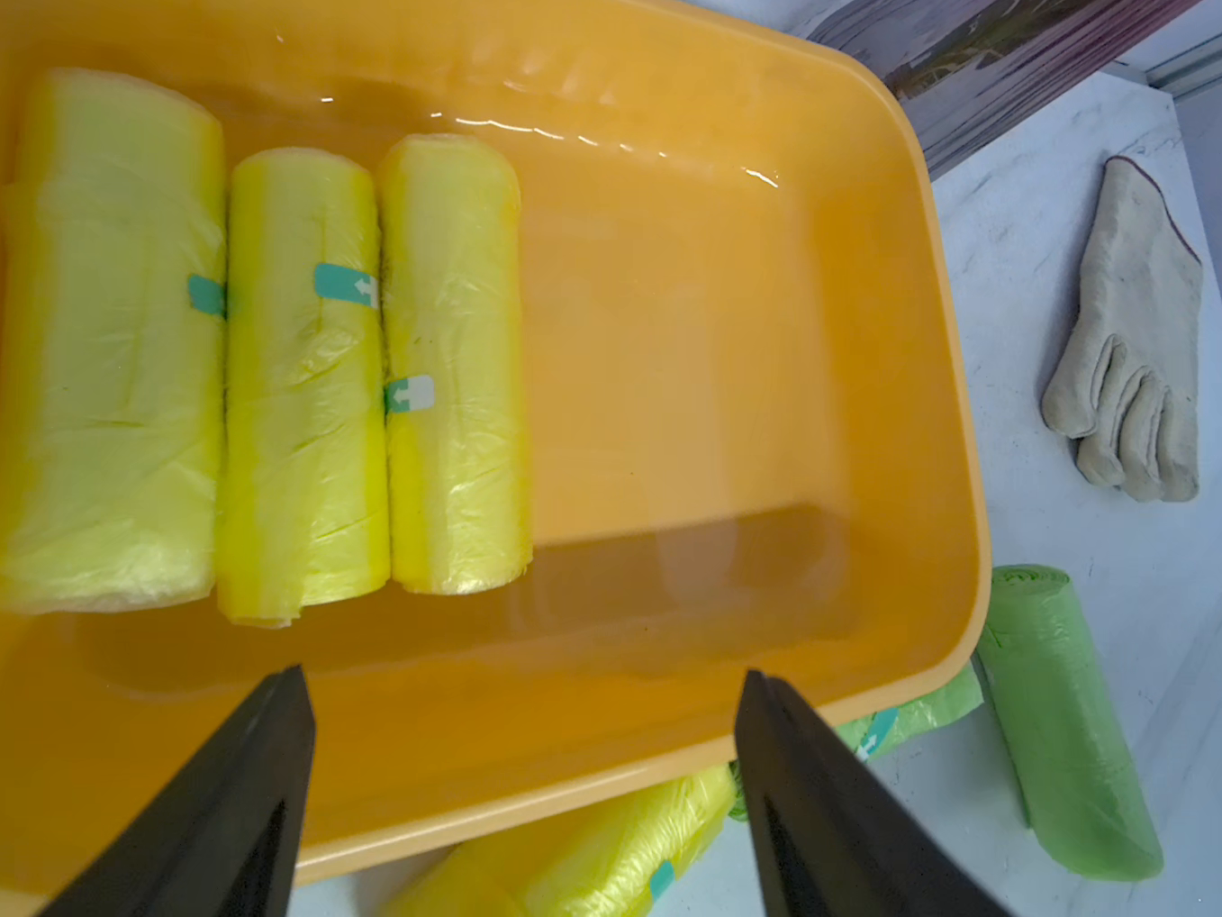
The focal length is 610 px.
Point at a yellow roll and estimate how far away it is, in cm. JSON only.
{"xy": [96, 536], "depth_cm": 14.8}
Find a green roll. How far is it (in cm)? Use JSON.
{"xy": [1069, 749], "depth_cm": 29.9}
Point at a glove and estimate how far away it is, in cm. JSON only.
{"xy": [1123, 389], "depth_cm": 41.1}
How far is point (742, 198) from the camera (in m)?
0.32
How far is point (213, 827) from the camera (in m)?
0.07
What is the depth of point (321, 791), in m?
0.16
